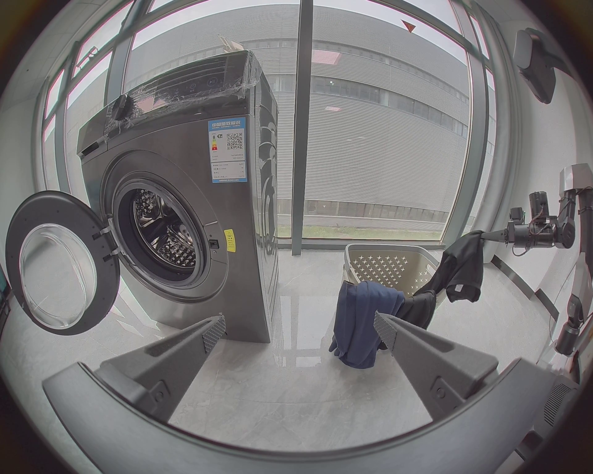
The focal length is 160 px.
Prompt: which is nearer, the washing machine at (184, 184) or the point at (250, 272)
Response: The washing machine at (184, 184) is closest.

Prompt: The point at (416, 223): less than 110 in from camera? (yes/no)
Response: Yes.

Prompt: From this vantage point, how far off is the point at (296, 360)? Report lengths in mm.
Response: It's about 508 mm away.

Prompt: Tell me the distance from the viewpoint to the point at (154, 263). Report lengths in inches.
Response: Around 17 in.

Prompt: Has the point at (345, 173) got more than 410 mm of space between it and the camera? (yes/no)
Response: Yes.

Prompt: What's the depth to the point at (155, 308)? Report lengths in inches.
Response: Somewhere near 19 in.

